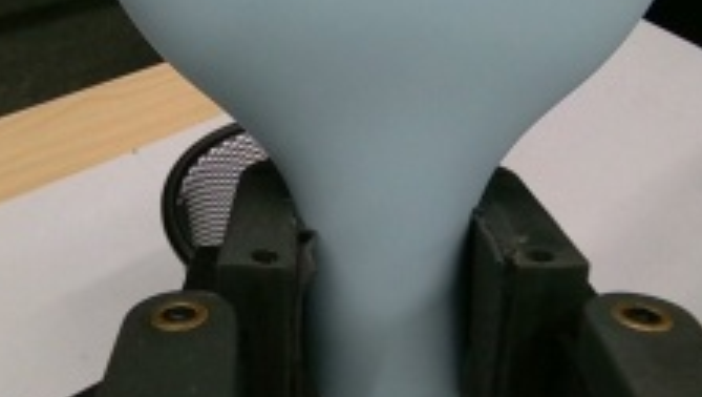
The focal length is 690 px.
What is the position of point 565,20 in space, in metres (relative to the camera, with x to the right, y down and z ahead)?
(0.022, -0.018, 0.071)

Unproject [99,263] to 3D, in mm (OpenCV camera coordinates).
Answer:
(-119, 31, 319)

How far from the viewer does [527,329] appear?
76 mm

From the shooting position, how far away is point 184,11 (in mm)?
73

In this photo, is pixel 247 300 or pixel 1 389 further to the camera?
pixel 1 389

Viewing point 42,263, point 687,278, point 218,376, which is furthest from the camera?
point 687,278

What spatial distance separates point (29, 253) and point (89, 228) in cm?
3.0

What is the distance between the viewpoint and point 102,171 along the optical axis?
36.5 centimetres

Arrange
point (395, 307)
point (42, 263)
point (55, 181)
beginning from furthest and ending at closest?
point (55, 181) > point (42, 263) > point (395, 307)

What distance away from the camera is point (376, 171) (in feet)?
0.253

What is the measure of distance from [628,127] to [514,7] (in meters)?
0.400

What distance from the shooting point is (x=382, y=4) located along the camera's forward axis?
67 millimetres

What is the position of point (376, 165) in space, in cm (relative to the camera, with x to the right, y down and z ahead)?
(0.3, -0.4, 7.7)

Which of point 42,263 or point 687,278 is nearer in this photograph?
point 42,263

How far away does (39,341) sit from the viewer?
11.23 inches

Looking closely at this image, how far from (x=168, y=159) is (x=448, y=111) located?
1.060ft

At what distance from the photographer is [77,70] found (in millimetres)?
1533

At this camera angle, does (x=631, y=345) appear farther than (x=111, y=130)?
No

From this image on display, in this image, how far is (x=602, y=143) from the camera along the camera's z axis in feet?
1.378

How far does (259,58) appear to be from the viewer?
7.2 cm

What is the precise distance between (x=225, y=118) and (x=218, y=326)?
35.1 centimetres

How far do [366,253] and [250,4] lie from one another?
3.2 centimetres

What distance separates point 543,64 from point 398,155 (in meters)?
0.018
